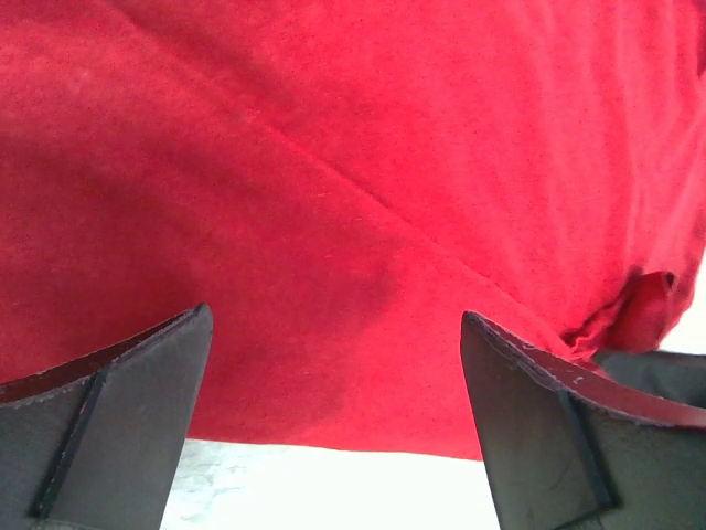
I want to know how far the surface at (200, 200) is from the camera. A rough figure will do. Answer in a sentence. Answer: The surface at (200, 200) has a depth from the camera of 146 millimeters.
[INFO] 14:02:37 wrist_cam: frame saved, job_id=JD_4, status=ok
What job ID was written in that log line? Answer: JD_4
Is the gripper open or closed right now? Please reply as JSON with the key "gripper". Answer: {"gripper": "open"}
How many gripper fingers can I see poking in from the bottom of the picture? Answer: Two gripper fingers are visible.
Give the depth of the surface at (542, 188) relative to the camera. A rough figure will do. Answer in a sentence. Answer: The surface at (542, 188) lies at roughly 261 millimeters from the camera.
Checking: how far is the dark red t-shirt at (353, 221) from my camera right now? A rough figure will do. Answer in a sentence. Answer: The distance between the lens and the dark red t-shirt at (353, 221) is 186 millimeters.
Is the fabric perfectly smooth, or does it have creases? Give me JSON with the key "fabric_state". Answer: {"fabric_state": "creased"}
